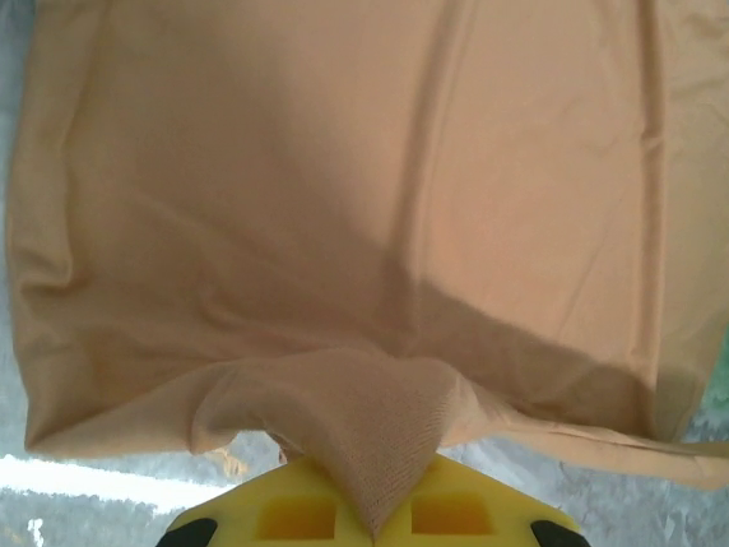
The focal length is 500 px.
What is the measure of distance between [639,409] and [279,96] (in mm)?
384

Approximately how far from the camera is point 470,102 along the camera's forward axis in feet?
0.846

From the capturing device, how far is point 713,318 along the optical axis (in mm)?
475

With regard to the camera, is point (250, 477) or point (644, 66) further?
point (644, 66)

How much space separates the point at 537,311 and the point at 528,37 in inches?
6.37

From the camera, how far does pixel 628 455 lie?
0.364m

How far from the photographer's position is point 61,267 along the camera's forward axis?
0.554ft

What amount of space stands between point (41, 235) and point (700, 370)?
1.805 feet

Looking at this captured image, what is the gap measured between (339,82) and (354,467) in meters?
0.178

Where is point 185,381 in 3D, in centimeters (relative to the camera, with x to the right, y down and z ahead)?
(-6.8, 4.1, 18.8)

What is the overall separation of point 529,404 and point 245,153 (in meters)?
0.245

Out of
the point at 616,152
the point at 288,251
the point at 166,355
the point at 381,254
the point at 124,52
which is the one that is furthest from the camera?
the point at 616,152

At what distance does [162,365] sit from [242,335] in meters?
0.033

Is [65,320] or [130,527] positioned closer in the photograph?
[65,320]

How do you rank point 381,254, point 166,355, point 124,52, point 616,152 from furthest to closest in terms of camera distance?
point 616,152
point 381,254
point 166,355
point 124,52

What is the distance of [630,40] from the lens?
0.323 metres

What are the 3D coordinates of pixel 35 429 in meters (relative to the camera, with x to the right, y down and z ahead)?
(-0.113, 0.054, 0.170)

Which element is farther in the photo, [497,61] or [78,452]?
[497,61]

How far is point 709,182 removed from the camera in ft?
1.380

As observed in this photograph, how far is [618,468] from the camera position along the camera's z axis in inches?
14.67

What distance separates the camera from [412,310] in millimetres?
261

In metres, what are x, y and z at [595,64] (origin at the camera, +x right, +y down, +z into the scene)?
(0.143, -0.129, 0.308)

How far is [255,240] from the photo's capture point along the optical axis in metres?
0.207
